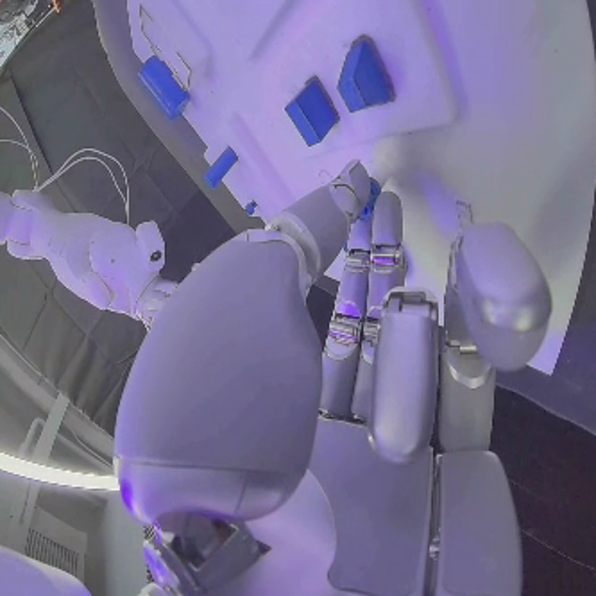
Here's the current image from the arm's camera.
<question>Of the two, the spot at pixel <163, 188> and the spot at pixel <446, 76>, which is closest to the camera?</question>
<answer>Going with the spot at pixel <446, 76>.</answer>
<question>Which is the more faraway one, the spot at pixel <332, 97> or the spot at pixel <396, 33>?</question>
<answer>The spot at pixel <332, 97>, I'd say.</answer>
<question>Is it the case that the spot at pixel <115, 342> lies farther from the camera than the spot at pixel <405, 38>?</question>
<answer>Yep.</answer>
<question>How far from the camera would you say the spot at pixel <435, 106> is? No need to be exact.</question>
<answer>Around 71 millimetres.</answer>
